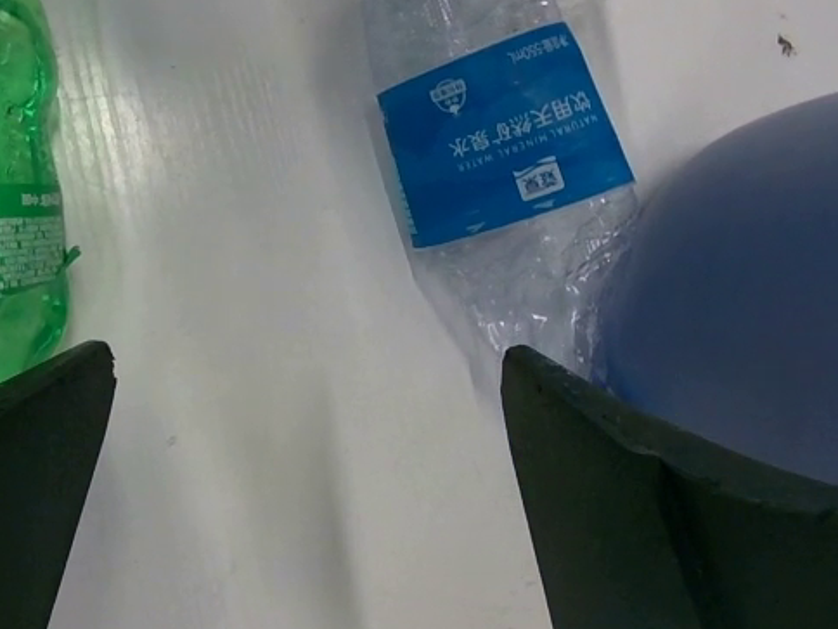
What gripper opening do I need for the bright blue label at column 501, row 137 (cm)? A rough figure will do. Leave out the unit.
8
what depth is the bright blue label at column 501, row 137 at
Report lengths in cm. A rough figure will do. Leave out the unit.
24
